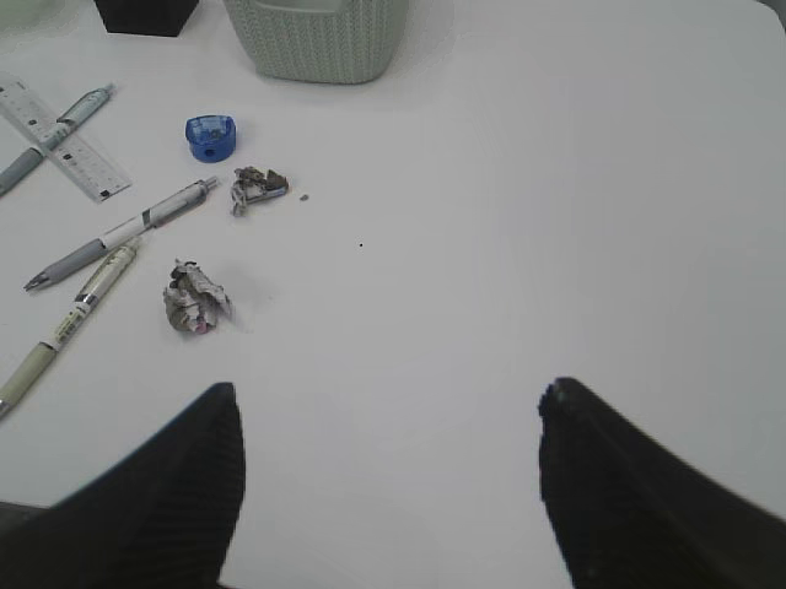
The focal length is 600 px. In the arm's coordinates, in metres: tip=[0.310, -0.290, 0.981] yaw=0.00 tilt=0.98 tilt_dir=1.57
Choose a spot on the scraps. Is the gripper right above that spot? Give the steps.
Scraps: pixel (198, 298)
Going straight down, the gripper lands at: (381, 548)
Offset right in the picture ≈ -0.114 m
Offset up in the picture ≈ 0.143 m
Picture right, in the arm's axes = (cos(yaw), sin(yaw)) = (cos(0.00), sin(0.00)) = (1.000, 0.000)
Picture up, in the arm's axes = (-sin(yaw), cos(yaw)) = (0.000, 1.000)
Move = offset right · picture right + offset up · picture up = -0.114 · (1.000, 0.000) + 0.143 · (0.000, 1.000) = (-0.114, 0.143) m
Target = tip + move = (0.310, -0.290) + (-0.114, 0.143) = (0.196, -0.147) m
Length of the move = √((-0.114)² + 0.143²) = 0.183 m
Lined up (within 0.02 m)? 0.183 ≥ 0.02, so no
